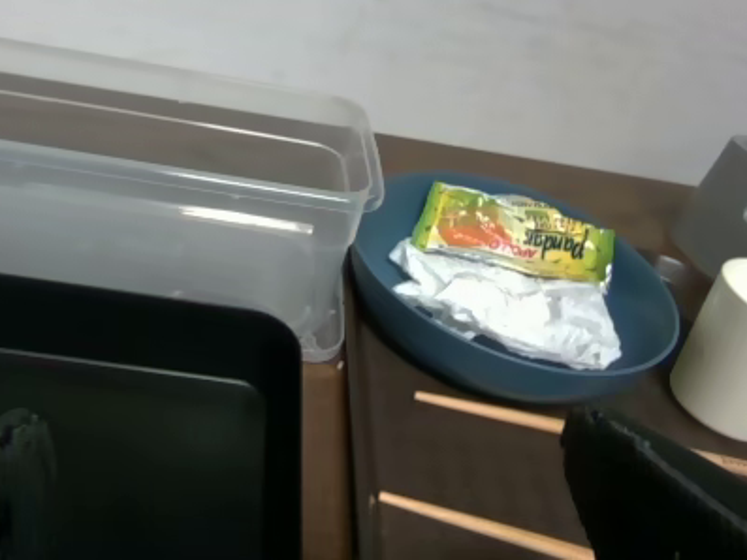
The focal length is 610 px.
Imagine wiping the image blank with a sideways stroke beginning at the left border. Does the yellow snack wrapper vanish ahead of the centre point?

No.

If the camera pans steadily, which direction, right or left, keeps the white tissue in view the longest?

Right.

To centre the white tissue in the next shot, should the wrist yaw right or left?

Right.

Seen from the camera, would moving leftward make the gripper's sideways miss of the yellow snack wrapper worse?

Yes.

